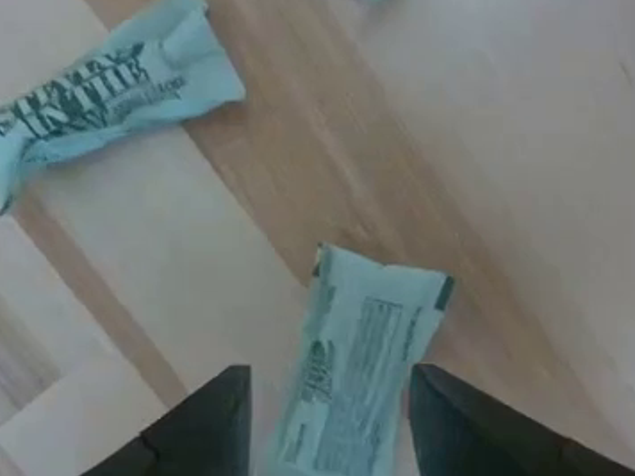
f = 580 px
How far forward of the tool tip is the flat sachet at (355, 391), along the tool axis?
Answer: About 12 mm.
